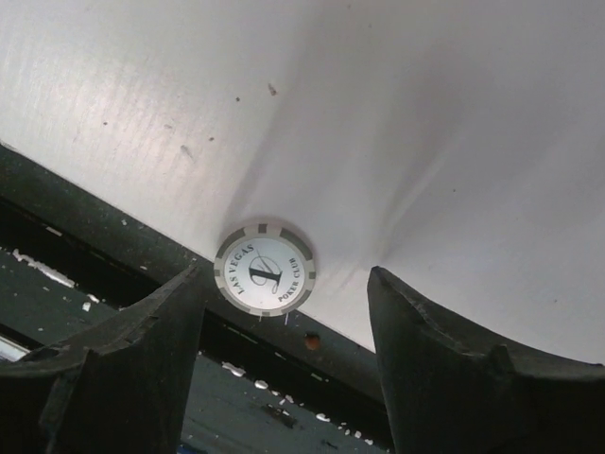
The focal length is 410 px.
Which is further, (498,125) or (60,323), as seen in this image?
(60,323)

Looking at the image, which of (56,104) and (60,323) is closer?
(56,104)

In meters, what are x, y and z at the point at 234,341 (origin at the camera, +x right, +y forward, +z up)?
(-0.031, 0.184, -0.052)

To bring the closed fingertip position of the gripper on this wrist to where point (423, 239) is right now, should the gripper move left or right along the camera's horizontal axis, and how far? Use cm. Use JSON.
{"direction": "right", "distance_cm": 5.1}

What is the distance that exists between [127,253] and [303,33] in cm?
11.1

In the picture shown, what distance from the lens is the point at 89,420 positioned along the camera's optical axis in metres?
0.062

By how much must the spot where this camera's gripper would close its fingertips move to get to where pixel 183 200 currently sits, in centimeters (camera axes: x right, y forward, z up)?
(-3.9, 0.2, 2.7)

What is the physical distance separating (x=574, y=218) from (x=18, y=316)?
0.746ft

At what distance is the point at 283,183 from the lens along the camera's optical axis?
0.482 feet

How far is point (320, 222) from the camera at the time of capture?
6.00 inches

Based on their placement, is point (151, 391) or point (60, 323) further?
point (60, 323)

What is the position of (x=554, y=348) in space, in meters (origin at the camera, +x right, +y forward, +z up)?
(0.104, 0.170, -0.050)

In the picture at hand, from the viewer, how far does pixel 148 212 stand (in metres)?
0.154

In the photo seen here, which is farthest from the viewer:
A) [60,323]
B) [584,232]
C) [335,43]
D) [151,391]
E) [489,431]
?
[60,323]

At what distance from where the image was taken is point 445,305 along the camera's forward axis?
16.4 cm

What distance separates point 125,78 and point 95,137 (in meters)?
0.025

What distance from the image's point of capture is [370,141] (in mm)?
139

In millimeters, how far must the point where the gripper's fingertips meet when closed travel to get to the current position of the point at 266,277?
15

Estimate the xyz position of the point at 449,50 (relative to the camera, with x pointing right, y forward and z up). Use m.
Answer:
(0.045, 0.127, 0.055)

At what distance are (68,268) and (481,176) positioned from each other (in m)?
0.166

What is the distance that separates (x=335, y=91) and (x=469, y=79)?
42 millimetres

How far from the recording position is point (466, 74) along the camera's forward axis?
0.424 ft

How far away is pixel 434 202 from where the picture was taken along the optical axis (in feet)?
0.482

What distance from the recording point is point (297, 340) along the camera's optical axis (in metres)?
0.180

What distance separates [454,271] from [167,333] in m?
0.108

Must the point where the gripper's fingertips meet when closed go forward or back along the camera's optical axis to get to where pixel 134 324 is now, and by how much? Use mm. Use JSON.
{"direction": "back", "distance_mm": 61}

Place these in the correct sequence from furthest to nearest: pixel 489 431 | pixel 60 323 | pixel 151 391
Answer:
pixel 60 323
pixel 151 391
pixel 489 431
